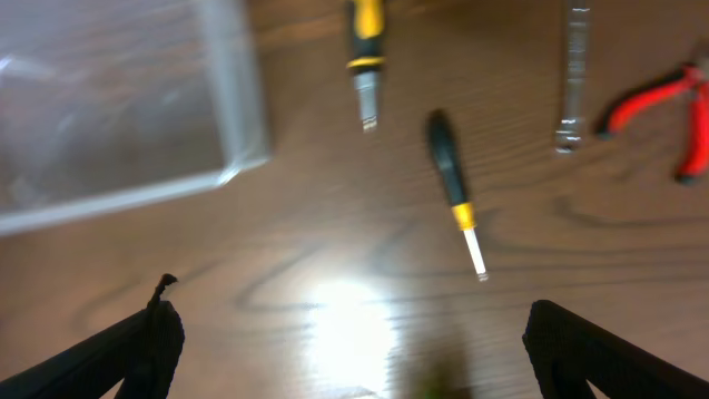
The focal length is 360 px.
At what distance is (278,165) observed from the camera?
339mm

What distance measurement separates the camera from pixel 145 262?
1.208ft

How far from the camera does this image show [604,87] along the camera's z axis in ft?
0.978

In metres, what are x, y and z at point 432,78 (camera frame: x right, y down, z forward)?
(0.068, -0.105, 0.314)

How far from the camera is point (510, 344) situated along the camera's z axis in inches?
13.13

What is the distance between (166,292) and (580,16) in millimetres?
458

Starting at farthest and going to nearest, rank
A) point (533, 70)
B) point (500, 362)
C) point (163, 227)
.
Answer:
point (163, 227) → point (500, 362) → point (533, 70)

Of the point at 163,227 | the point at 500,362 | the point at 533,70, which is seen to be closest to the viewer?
the point at 533,70

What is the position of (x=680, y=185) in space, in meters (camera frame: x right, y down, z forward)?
(0.271, -0.012, 0.300)

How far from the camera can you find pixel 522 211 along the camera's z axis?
1.042ft

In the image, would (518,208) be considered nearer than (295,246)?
Yes

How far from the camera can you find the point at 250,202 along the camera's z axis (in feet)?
1.137

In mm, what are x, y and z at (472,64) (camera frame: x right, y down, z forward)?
(101, -116, 308)

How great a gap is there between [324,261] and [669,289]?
0.302 metres

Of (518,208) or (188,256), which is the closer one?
(518,208)

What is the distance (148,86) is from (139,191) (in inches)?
4.05

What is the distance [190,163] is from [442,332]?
28.9 cm

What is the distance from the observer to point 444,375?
34.4cm

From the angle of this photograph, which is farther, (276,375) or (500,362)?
(276,375)

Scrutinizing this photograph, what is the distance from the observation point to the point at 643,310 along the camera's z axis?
0.315 m

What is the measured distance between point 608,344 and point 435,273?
0.267 m

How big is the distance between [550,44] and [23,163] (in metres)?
0.520

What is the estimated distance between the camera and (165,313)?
0.291 feet
